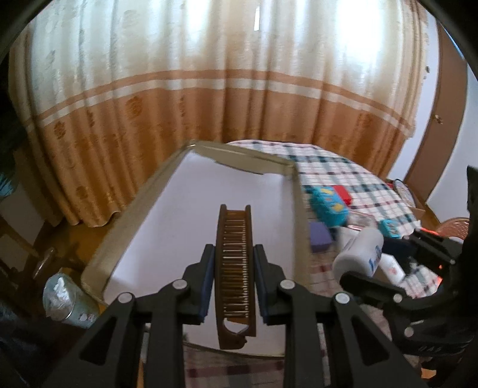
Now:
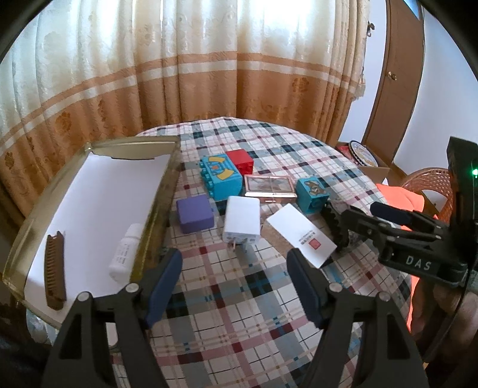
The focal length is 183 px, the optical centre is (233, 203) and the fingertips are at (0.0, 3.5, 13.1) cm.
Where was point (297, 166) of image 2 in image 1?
[373, 205]
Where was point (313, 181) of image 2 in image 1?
[391, 223]
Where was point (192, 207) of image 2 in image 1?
[319, 231]
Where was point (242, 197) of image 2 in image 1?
[348, 228]
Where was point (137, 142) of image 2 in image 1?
[243, 153]
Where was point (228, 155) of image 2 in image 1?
[336, 189]
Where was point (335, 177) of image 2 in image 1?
[398, 220]
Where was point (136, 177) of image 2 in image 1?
[244, 188]
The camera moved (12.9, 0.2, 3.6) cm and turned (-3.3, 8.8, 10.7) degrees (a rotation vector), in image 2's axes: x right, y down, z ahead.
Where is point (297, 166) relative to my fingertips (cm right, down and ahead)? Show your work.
In image 1: (373, 205)
Lens distortion: too large to triangulate
Depth ≈ 30.8 cm
Right of the camera ≈ 11.3 cm
Down from the camera ≈ -6.8 cm
Offset = (right, down, depth) − fingertips = (11.3, -6.8, 30.8) − (0.0, 3.5, 13.1) = (11.3, -10.3, 17.7) cm
Between the fingers? no
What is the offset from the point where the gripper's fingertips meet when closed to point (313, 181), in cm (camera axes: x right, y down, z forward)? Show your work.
In image 1: (391, 223)
Lens distortion: too large to triangulate
Depth ≈ 23.3 cm
Right of the camera ≈ 11.0 cm
Down from the camera ≈ -3.1 cm
Offset = (right, down, depth) − fingertips = (11.0, -3.1, 23.3) − (0.0, 3.5, 13.1) = (11.0, -6.6, 10.2) cm
Between the fingers? no
